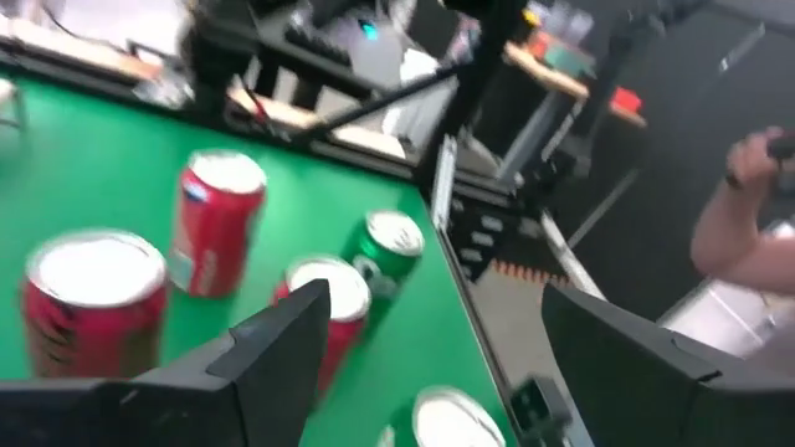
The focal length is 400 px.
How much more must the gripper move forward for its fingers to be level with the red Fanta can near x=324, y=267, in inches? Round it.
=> Approximately 6 inches.
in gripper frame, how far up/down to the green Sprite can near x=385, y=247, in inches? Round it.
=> Down 3 inches.
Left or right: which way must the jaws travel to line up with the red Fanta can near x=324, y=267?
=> Left.
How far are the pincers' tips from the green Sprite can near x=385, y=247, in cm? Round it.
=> Approximately 22 centimeters.
